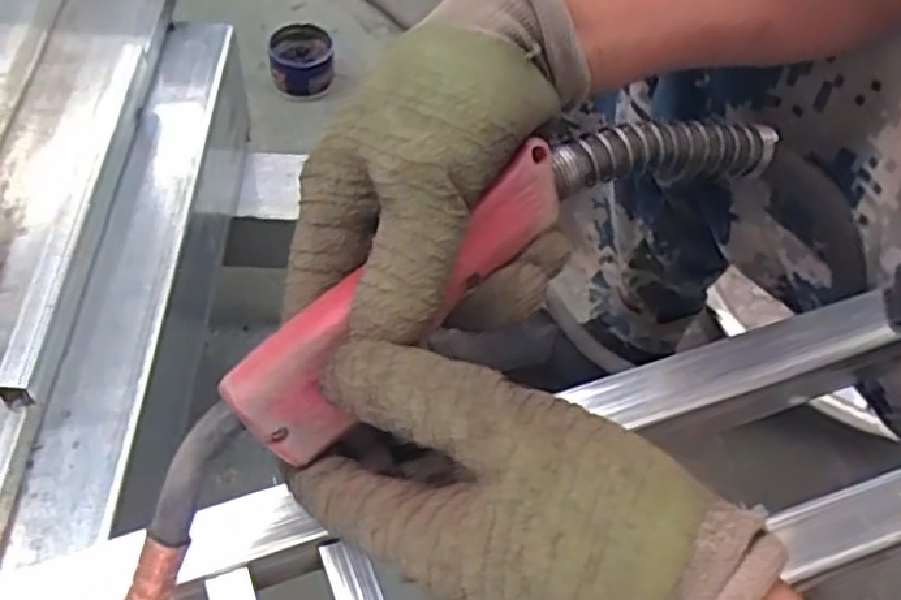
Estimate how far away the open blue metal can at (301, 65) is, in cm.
99.2
